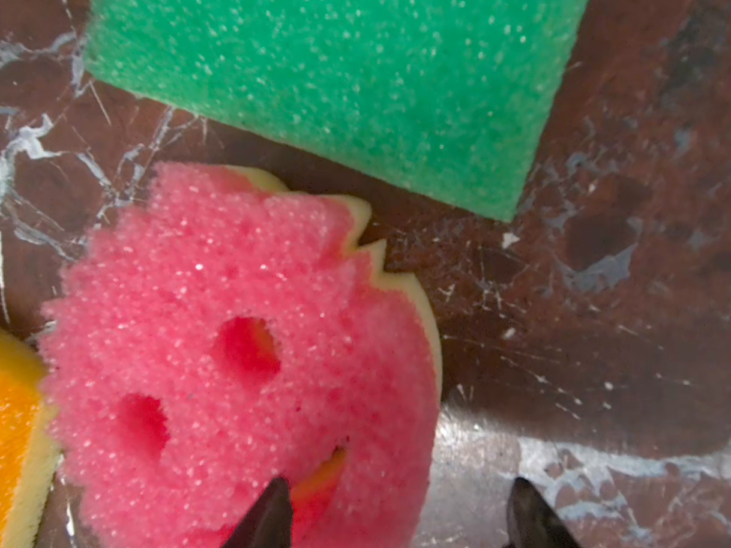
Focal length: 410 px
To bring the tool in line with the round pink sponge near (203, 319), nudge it left.
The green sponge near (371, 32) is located 9.9cm from the end effector's fingertips.
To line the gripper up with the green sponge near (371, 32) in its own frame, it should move 0.6cm left and 9.1cm up.
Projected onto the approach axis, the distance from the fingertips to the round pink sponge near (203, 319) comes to 1.0cm.
